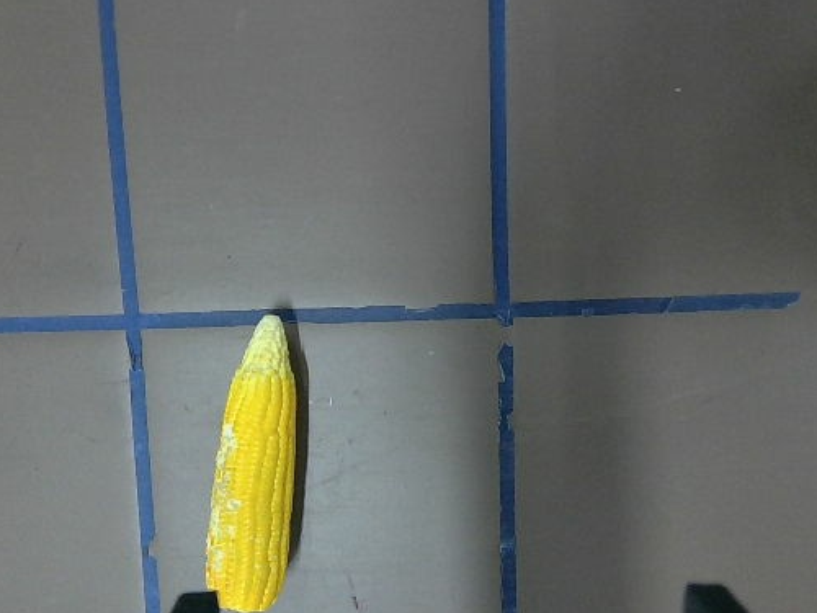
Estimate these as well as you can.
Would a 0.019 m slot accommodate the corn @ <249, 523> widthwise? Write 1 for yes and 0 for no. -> 0
